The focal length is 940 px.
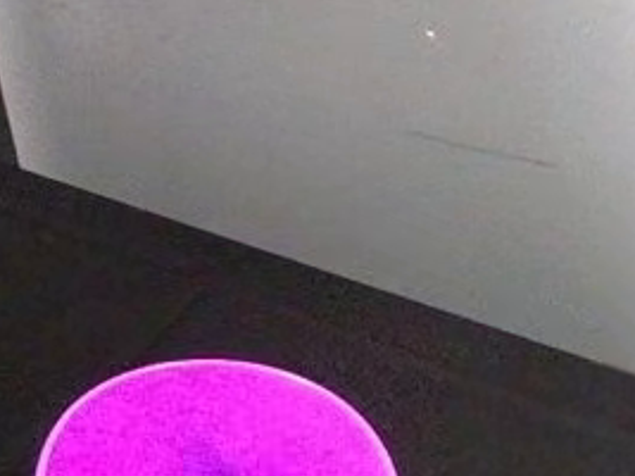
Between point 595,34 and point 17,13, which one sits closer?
point 595,34

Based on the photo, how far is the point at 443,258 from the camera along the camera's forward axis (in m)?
0.86

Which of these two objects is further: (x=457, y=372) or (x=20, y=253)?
(x=20, y=253)

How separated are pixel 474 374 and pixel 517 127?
1.144ft

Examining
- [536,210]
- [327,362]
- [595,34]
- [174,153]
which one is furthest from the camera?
[174,153]

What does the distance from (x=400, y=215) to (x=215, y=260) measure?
1.140ft

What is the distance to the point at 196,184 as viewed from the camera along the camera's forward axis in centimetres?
95.5

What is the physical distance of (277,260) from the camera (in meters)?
0.55

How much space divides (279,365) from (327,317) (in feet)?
0.15

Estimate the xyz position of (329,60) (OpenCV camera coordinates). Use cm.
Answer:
(0.9, -15.4, 81.8)

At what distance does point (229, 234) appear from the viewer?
0.97 metres

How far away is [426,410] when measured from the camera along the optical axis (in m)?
0.45

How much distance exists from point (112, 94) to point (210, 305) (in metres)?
0.50

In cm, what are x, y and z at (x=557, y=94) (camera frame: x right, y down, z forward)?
(17.9, -11.1, 75.0)

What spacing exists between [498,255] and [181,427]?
27.62 inches

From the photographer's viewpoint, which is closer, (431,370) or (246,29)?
(431,370)

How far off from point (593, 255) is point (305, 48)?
29.0 cm

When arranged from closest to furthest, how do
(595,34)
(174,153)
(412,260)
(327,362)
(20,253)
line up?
(327,362) → (20,253) → (595,34) → (412,260) → (174,153)

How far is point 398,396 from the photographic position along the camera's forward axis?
45.8 cm

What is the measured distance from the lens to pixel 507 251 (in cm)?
83.5

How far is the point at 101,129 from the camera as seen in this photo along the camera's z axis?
38.54 inches

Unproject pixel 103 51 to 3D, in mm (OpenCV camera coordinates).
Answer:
(-216, -190, 923)

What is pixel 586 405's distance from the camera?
1.520ft
